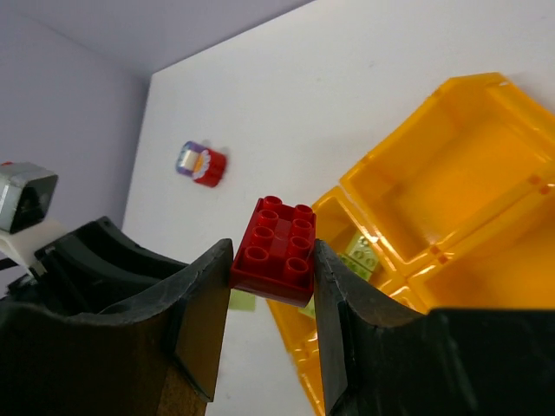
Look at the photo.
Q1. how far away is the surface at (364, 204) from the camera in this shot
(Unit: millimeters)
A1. The camera sees the surface at (364, 204) at a depth of 329 mm.

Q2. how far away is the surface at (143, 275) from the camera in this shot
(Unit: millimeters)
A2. The camera sees the surface at (143, 275) at a depth of 252 mm.

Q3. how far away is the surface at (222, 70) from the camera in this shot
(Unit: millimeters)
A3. The camera sees the surface at (222, 70) at a depth of 648 mm.

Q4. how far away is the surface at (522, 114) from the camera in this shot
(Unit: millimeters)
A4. The camera sees the surface at (522, 114) at a depth of 291 mm.

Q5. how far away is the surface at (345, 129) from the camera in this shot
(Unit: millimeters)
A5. The camera sees the surface at (345, 129) at a depth of 451 mm.

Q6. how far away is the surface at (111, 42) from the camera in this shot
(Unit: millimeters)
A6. The camera sees the surface at (111, 42) at a depth of 728 mm.

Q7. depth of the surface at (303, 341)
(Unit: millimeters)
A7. Relative to the camera, the surface at (303, 341) sits at a depth of 340 mm.

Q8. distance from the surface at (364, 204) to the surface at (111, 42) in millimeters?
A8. The vector from the surface at (364, 204) to the surface at (111, 42) has a length of 698 mm.

